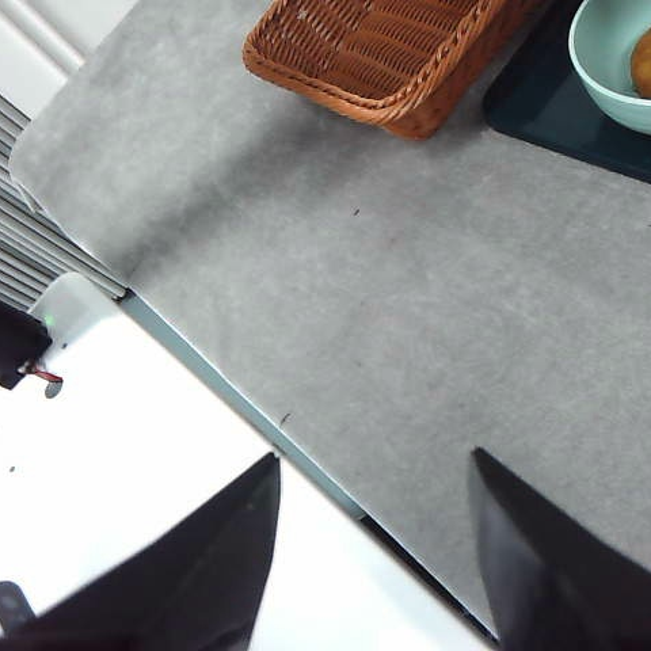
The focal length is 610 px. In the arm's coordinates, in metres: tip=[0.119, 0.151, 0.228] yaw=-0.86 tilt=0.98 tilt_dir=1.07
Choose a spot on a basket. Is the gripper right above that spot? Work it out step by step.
Basket: at (392, 64)
Spot straight below the gripper: (575, 591)
Gap right in the picture ~ -0.075 m
Gap up in the picture ~ 0.380 m
Picture right, in the arm's axes = (cos(yaw), sin(yaw)) = (cos(-0.86), sin(-0.86)) = (0.652, -0.758)
Picture up, in the arm's axes = (-sin(yaw), cos(yaw)) = (0.758, 0.652)
Move = gap right * picture right + gap up * picture up = -0.075 * (0.652, -0.758) + 0.380 * (0.758, 0.652) = (0.239, 0.305) m
Goal = tip + move = (0.119, 0.151) + (0.239, 0.305) = (0.358, 0.456) m
Distance to move = sqrt(0.239**2 + 0.305**2) = 0.387 m
Lined up (within 0.02 m)? 0.387 >= 0.02, so no
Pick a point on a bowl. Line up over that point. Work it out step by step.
Bowl: at (606, 30)
Spot straight below the gripper: (575, 591)
Gap right in the picture ~ 0.074 m
Gap up in the picture ~ 0.296 m
Picture right, in the arm's axes = (cos(yaw), sin(yaw)) = (cos(-0.86), sin(-0.86)) = (0.652, -0.758)
Picture up, in the arm's axes = (-sin(yaw), cos(yaw)) = (0.758, 0.652)
Move = gap right * picture right + gap up * picture up = 0.074 * (0.652, -0.758) + 0.296 * (0.758, 0.652) = (0.273, 0.137) m
Goal = tip + move = (0.119, 0.151) + (0.273, 0.137) = (0.392, 0.288) m
Distance to move = sqrt(0.273**2 + 0.137**2) = 0.305 m
Already lined up (within 0.02 m)? 0.305 >= 0.02, so no
